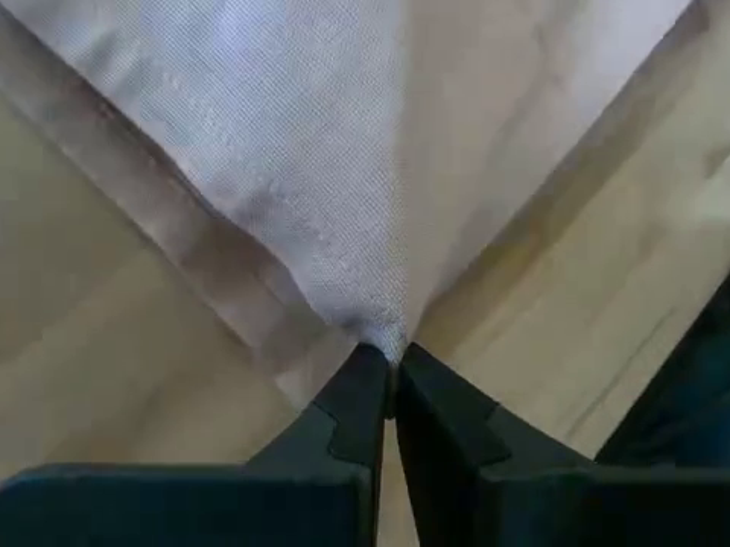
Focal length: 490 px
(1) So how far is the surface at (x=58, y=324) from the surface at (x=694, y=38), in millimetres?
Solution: About 278 mm
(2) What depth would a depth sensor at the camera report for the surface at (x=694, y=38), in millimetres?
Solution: About 230 mm
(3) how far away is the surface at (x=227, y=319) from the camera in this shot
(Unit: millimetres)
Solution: About 136 mm
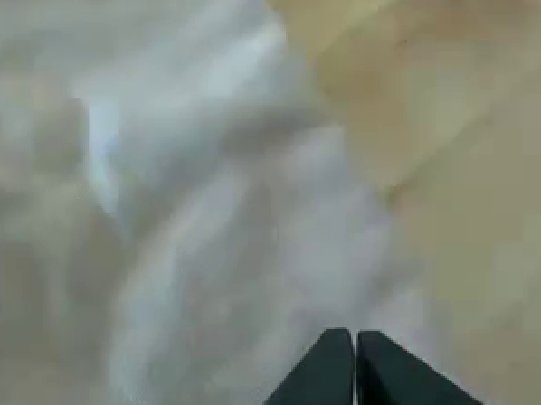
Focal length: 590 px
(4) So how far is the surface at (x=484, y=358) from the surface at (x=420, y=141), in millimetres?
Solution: About 67 mm
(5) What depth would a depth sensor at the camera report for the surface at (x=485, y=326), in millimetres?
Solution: About 166 mm
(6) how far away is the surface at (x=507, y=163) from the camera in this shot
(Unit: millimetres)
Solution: About 180 mm
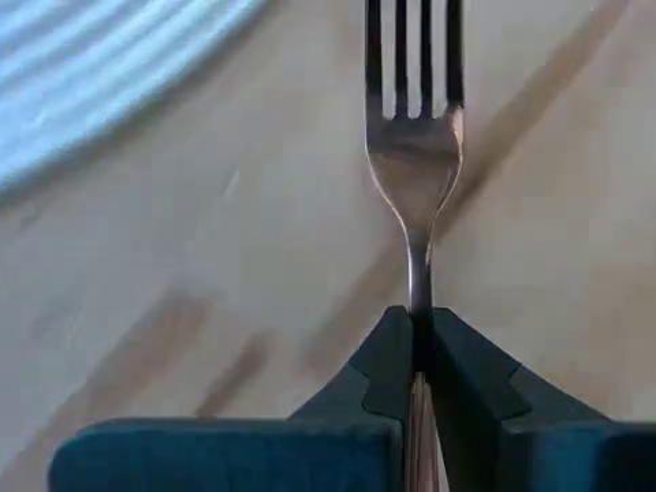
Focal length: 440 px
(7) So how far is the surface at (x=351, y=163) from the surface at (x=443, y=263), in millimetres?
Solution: About 36 mm
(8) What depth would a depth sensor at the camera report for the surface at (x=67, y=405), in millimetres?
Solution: About 101 mm
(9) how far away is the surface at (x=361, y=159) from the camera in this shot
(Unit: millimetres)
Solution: About 111 mm
